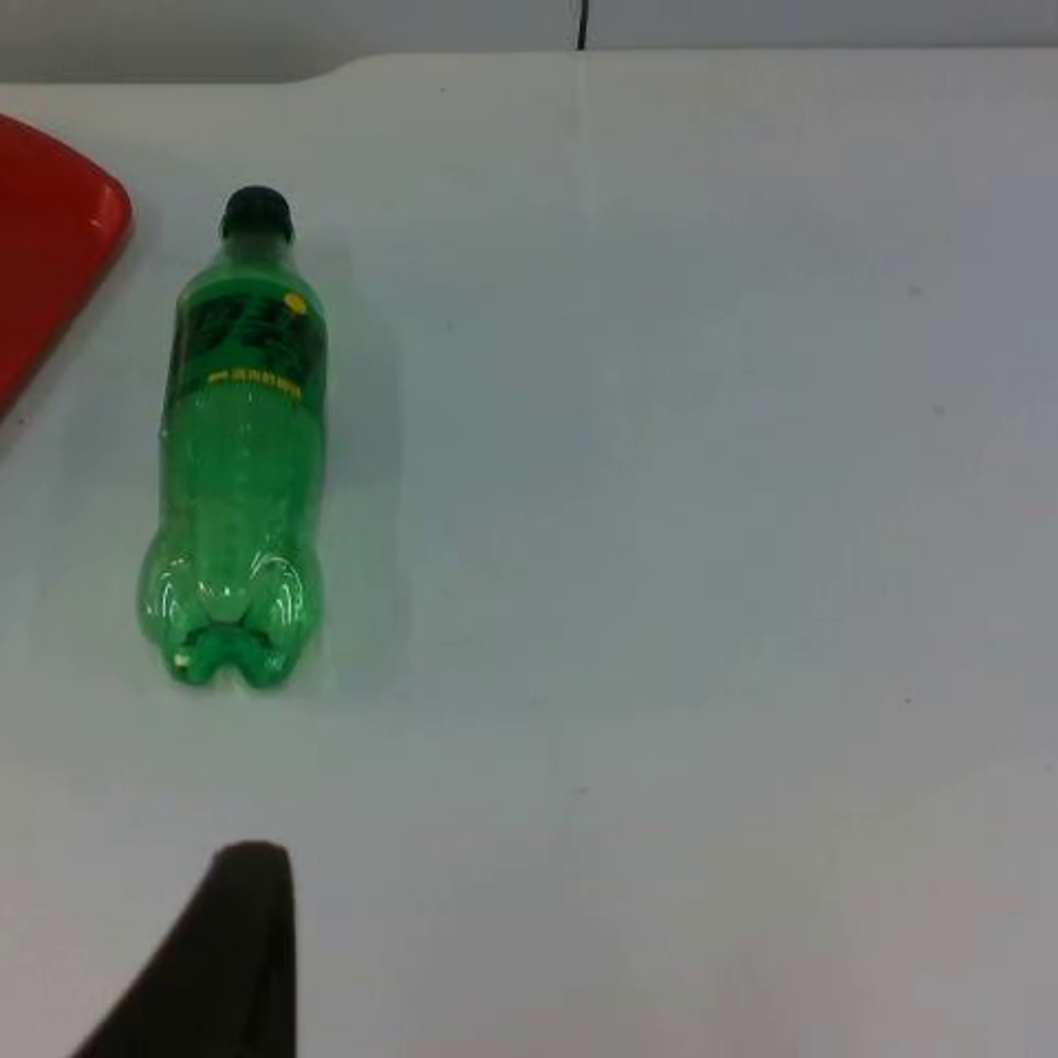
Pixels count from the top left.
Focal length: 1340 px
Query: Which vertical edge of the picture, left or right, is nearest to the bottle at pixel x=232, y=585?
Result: left
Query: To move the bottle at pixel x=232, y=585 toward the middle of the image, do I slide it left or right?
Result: right
